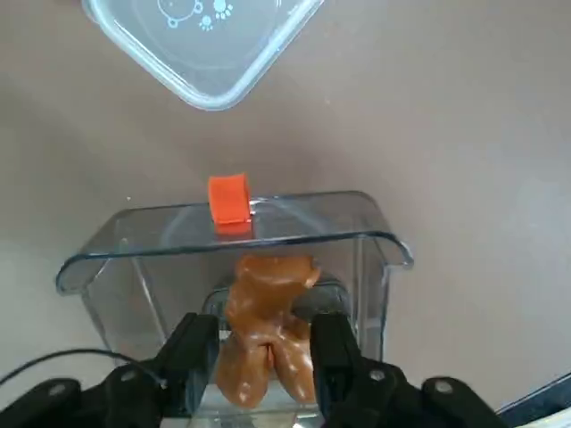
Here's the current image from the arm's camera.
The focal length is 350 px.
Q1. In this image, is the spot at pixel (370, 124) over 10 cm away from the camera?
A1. yes

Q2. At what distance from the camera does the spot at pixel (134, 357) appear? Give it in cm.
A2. 35 cm

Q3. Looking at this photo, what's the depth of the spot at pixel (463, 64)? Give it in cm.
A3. 23 cm

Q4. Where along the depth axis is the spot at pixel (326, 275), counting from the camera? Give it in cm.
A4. 31 cm

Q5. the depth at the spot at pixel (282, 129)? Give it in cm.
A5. 25 cm

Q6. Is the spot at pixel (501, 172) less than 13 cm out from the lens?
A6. no

